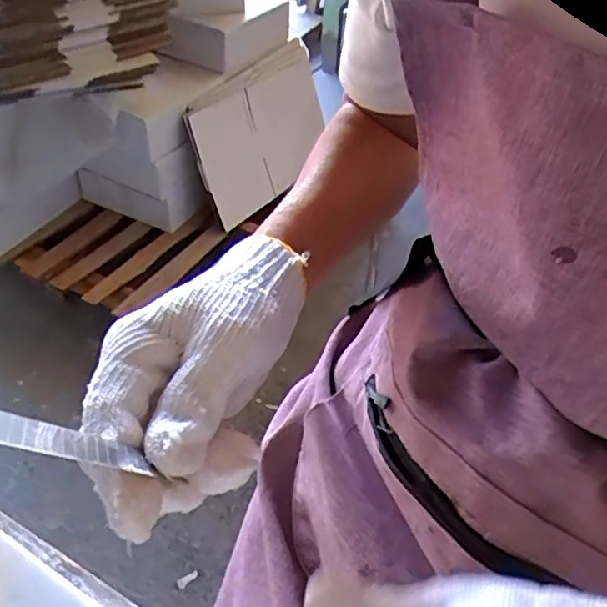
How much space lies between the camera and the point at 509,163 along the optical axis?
200 millimetres

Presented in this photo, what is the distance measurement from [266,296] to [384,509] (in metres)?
0.18

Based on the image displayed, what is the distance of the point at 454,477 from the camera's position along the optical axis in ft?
0.97

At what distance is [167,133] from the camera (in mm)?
1295

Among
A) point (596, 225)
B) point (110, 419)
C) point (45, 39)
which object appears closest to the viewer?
point (596, 225)

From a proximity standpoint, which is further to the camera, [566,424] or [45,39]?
[45,39]

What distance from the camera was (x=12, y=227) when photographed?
1.31 metres

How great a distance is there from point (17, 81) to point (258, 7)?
154.1 cm

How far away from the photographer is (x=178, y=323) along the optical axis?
0.25m

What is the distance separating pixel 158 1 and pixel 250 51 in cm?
32.0

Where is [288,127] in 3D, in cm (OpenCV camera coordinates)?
(-4.2, -47.5, 158.4)

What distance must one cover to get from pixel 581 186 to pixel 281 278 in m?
0.14

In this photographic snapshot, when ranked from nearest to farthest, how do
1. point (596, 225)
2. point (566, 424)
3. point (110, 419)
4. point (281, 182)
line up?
1. point (596, 225)
2. point (110, 419)
3. point (566, 424)
4. point (281, 182)

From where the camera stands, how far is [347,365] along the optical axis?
0.42 metres

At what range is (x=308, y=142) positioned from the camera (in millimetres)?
1648

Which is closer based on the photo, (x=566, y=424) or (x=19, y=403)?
(x=566, y=424)

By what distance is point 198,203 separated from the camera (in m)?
1.52

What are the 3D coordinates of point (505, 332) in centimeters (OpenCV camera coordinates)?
(8.4, 1.2, 24.4)

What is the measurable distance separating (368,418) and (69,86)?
3.341 ft

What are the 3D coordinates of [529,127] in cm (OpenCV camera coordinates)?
(7.1, -5.5, 18.6)

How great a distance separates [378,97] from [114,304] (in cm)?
107.8

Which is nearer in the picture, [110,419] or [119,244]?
[110,419]

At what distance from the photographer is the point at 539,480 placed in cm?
26.8
